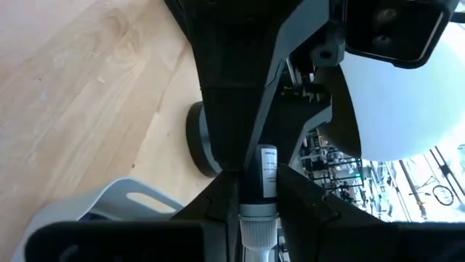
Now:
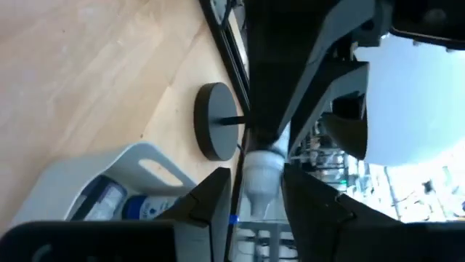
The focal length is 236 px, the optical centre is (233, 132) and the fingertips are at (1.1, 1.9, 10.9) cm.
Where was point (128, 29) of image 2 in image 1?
[108, 64]
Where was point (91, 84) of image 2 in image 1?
[74, 124]
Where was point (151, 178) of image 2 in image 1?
[142, 208]
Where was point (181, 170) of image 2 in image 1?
[170, 197]
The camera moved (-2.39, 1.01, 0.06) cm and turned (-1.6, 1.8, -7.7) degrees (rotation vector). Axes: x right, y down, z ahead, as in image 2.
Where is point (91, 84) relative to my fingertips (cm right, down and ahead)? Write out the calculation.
Match in image 1: (74, 124)
Lens distortion: small
Corrected for the turn = (74, 124) rotated by (1.6, -1.8, 7.7) degrees = (66, 95)
Parallax in x = 66 - 91 = -25 px
Pixels from centre = 66 - 233 = -167 px
Depth = (focal length × move right - pixels from centre × move ahead) / parallax = (236 × (-2.39) - (-167) × 0.06) / (-25) = (-564.04 - (-10.02)) / (-25) = -554.02 / (-25) = 22.2 cm
Right of the camera ≈ -13.6 cm
Down from the camera ≈ -4.6 cm
Offset = (right, down, depth) - fingertips = (-13.6, -4.6, 22.2) - (1.1, 1.9, 10.9) = (-14.7, -6.5, 11.3) cm
Between the fingers? no
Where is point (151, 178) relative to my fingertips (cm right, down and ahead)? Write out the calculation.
Match in image 1: (142, 208)
Lens distortion: small
Corrected for the turn = (142, 208) rotated by (1.6, -1.8, 7.7) degrees = (125, 188)
Parallax in x = 125 - 151 = -26 px
Pixels from centre = 125 - 233 = -108 px
Depth = (focal length × move right - pixels from centre × move ahead) / parallax = (236 × (-2.39) - (-108) × 0.06) / (-26) = (-564.04 - (-6.48)) / (-26) = -557.56 / (-26) = 21.4 cm
Right of the camera = (x - centre x) × depth / focal length = (151 - 233) × 21.4 / 236 = -7.4 cm
Down from the camera = (y - centre y) × depth / focal length = (178 - 132) × 21.4 / 236 = 4.2 cm
Offset = (right, down, depth) - fingertips = (-7.4, 4.2, 21.4) - (1.1, 1.9, 10.9) = (-8.5, 2.3, 10.5) cm
Between the fingers? no
